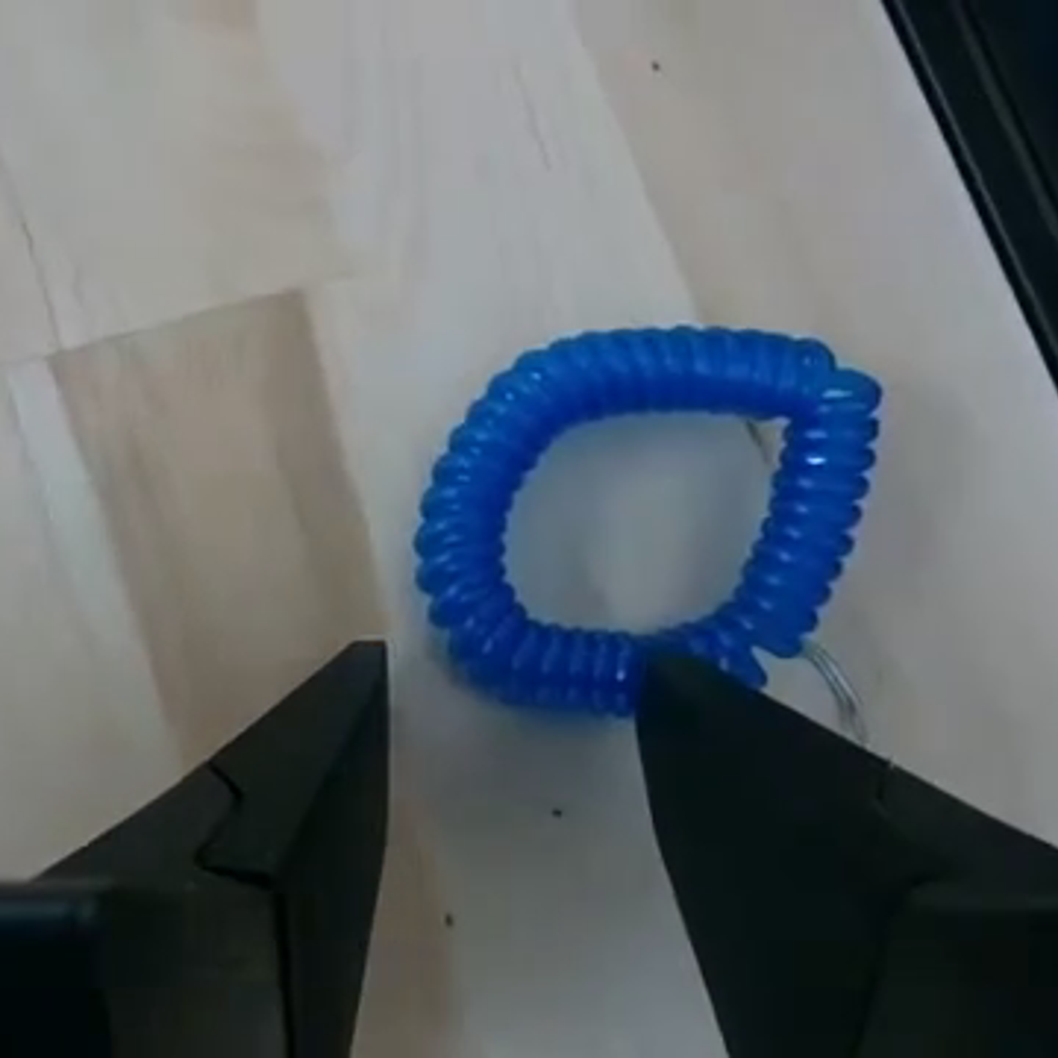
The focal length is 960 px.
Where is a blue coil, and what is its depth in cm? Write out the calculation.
Location: (689, 368)
Opposite edges: (424, 500), (849, 537)
Apparent span = sqrt((849 - 424)^2 + (537 - 500)^2) = 427 px
Actual span: about 5.1 cm
Depth = focal length * actual span / apparent span = 960 * 5.1 / 427 = 11.5 cm
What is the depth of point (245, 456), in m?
0.114
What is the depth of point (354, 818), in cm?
8.3
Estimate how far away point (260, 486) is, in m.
0.114
